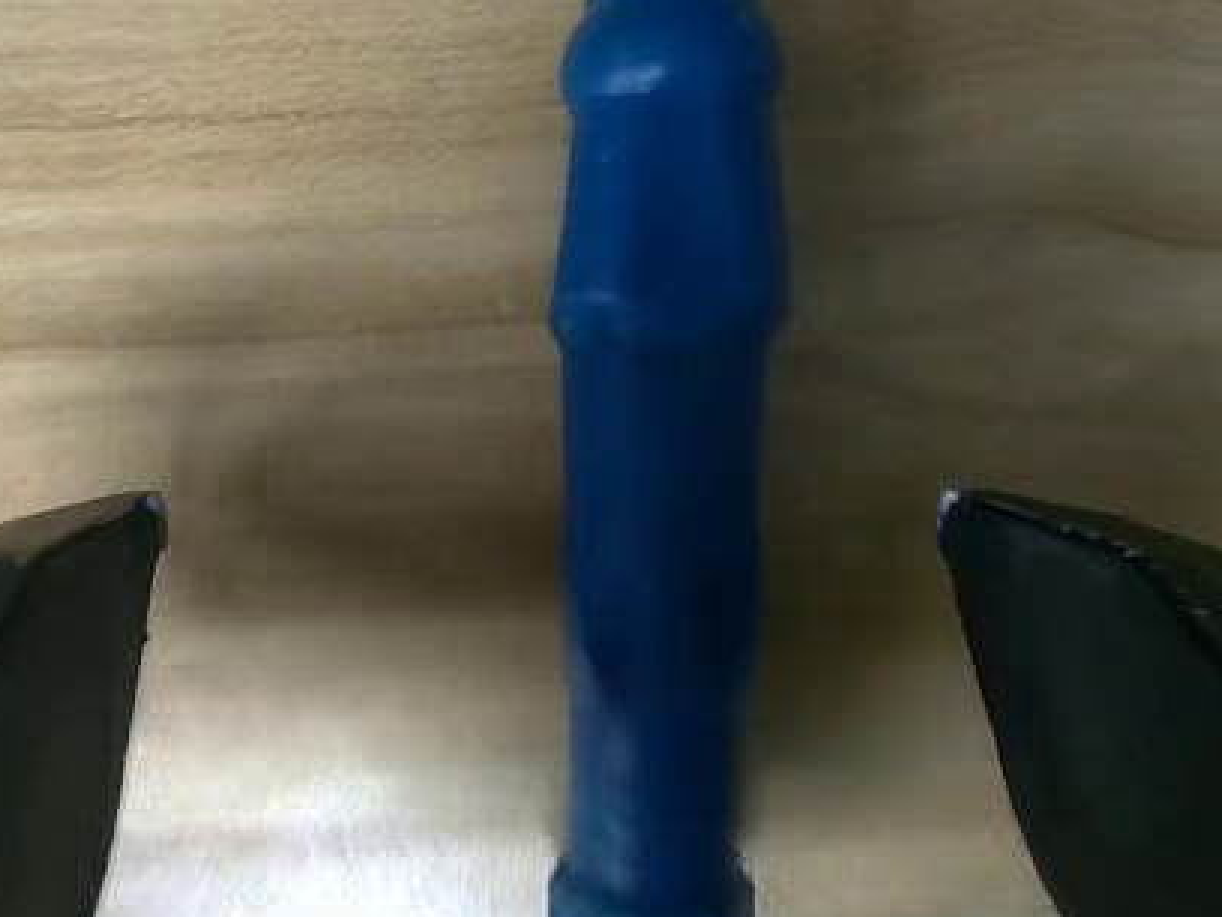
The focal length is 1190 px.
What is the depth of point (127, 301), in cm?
11.8
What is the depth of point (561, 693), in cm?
11.4
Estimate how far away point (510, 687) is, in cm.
11.5
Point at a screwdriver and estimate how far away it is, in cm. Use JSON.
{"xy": [675, 289], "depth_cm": 9.5}
